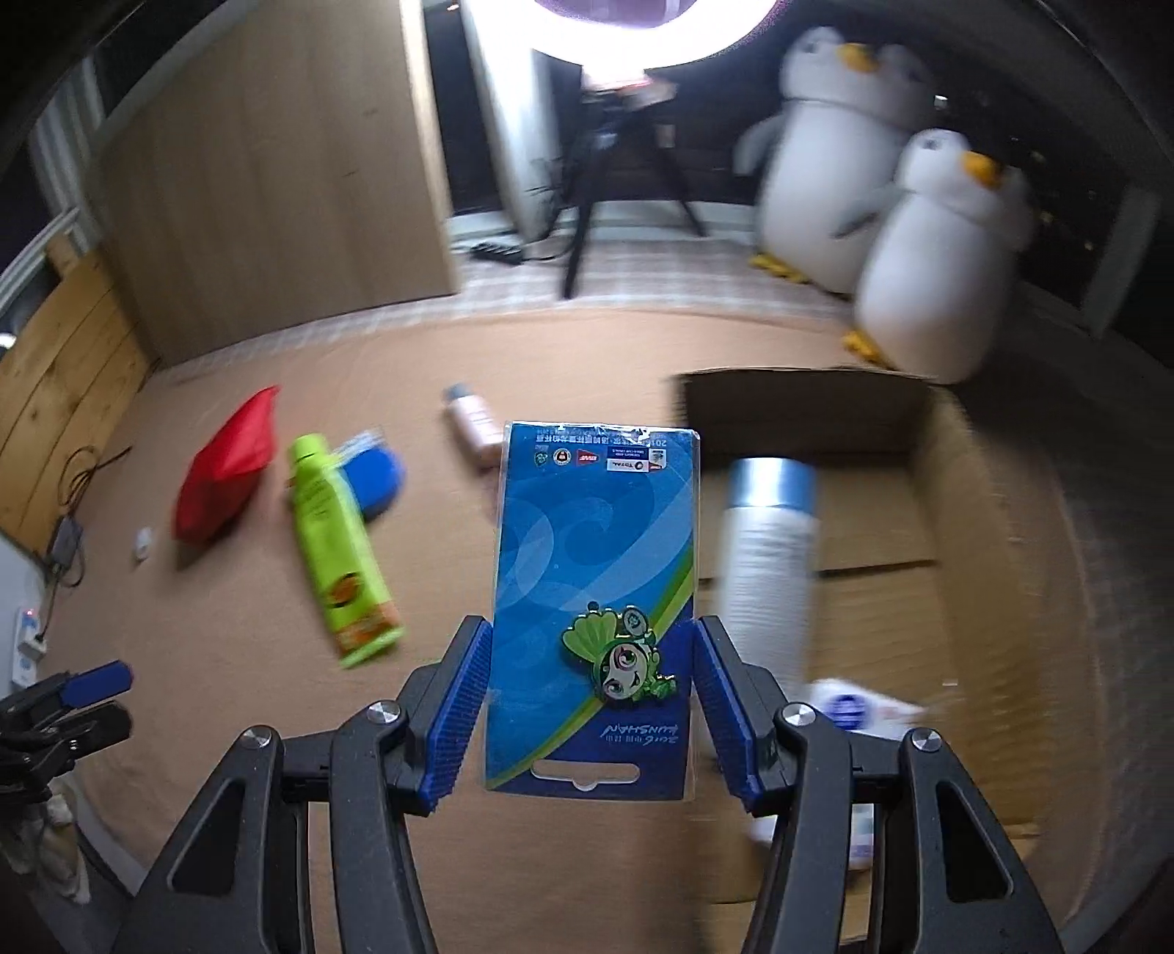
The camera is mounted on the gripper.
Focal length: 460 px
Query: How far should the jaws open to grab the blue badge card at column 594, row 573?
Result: Somewhere near 0.053 metres.
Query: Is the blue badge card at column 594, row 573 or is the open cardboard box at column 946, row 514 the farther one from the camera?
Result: That's the open cardboard box.
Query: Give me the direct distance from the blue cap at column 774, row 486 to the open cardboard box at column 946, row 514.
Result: Somewhere around 0.110 metres.
